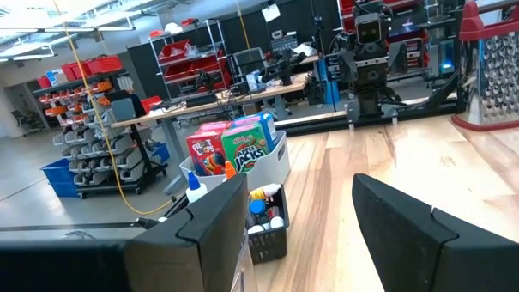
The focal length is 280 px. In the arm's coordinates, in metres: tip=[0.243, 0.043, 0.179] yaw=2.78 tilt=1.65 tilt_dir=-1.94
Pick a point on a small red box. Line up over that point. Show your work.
Small red box: pixel (204, 144)
Going straight down, the gripper lands: below the image
Error right in the image: about -0.170 m
Error up in the image: about 0.410 m
Image right, in the arm's axes = (cos(yaw), sin(yaw)) = (cos(2.78), sin(2.78)) = (-0.935, 0.354)
Image up, in the arm's axes = (-sin(yaw), cos(yaw)) = (-0.354, -0.935)
Move = error right * image right + error up * image up = -0.170 * (-0.935, 0.354) + 0.410 * (-0.354, -0.935) = (0.014, -0.444) m
Target = tip + move = (0.243, 0.043) + (0.014, -0.444) = (0.257, -0.401) m
Length of the move = sqrt(0.014^2 + (-0.444)^2) = 0.444 m
Lined up before the move (within 0.02 m)? 0.444 >= 0.02, so no
